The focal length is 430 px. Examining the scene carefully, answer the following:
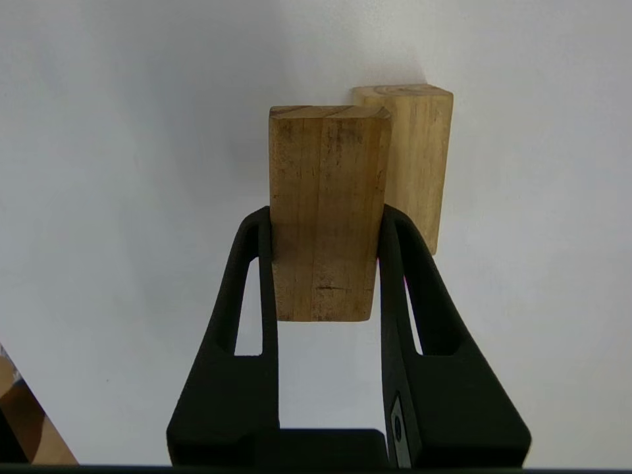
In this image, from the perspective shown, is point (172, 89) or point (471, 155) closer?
point (172, 89)

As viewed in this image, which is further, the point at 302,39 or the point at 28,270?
the point at 28,270

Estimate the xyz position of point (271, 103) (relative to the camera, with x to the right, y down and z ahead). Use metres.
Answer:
(-0.019, -0.056, 0.177)

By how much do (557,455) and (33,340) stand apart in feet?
1.051

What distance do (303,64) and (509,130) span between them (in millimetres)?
96

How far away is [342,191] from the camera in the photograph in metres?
0.118

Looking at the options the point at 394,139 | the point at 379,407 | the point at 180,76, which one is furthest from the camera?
the point at 379,407

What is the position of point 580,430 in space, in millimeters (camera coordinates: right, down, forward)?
(163, 120, 275)

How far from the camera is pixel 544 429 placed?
271mm

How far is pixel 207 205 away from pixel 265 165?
32 mm

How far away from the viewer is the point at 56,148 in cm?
17.1

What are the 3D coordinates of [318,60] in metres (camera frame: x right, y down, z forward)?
(0.001, -0.072, 0.173)

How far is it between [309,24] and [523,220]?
13.5 centimetres

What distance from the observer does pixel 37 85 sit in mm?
161

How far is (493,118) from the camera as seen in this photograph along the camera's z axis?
0.192 meters

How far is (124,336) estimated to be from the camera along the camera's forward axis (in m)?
0.211

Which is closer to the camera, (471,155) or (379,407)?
(471,155)

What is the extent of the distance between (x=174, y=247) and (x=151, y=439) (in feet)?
0.409

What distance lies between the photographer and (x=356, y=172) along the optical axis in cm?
11.5

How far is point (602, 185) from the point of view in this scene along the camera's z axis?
0.211m

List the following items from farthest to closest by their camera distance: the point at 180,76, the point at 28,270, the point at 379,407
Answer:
the point at 379,407 > the point at 28,270 > the point at 180,76

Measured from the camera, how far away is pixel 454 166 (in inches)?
7.81

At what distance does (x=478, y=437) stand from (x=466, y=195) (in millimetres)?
152
